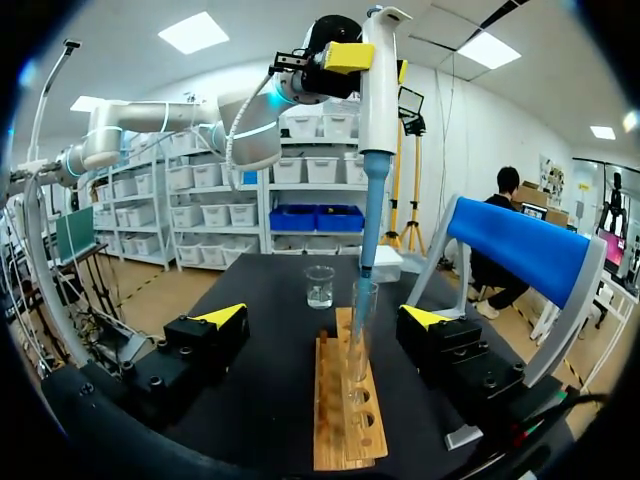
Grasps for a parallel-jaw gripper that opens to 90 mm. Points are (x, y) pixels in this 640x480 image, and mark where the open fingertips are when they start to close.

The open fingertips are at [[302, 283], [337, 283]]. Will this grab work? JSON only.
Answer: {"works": true}

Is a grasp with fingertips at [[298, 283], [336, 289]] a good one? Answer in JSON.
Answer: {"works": true}

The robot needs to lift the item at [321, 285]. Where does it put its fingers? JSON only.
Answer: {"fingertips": [[300, 283], [338, 283]]}

